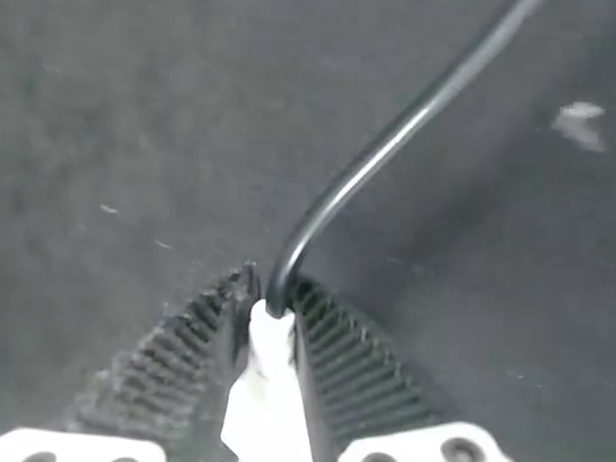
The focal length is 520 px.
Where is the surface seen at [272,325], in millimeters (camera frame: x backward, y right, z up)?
(-116, -8, -21)

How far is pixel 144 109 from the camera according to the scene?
0.14 meters

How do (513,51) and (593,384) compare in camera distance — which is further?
(593,384)

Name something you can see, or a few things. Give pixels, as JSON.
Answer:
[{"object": "white two-prong plug", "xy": [269, 405]}]

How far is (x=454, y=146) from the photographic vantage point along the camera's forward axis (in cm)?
13.8

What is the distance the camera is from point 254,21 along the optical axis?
0.427ft

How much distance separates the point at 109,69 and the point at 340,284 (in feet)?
0.28

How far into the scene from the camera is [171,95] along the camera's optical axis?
135 mm

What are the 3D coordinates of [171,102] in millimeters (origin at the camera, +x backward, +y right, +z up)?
(-136, -36, 34)

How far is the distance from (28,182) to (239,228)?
0.194ft

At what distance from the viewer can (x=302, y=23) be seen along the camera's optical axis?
130mm

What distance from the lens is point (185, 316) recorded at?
0.11m

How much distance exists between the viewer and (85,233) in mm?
146

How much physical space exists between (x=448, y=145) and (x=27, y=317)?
0.13 metres

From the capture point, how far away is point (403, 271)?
148mm

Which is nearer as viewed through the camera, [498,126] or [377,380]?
[377,380]

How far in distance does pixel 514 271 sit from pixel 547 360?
29mm
